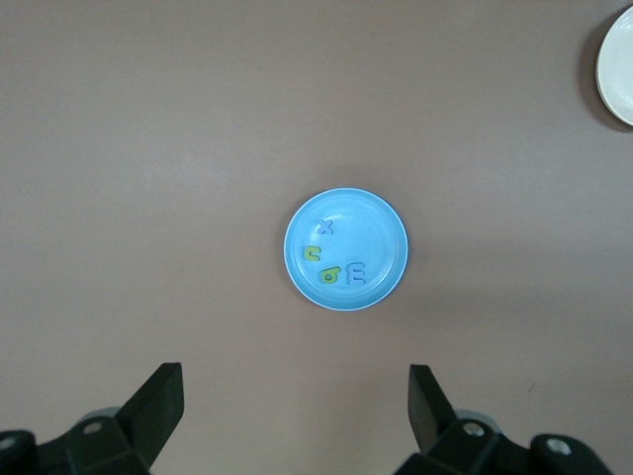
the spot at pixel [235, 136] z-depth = 24.6 in.
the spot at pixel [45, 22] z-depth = 23.9 in.
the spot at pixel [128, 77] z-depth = 24.3 in.
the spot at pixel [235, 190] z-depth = 25.0 in.
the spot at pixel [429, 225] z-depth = 25.2 in.
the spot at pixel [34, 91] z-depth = 24.4 in.
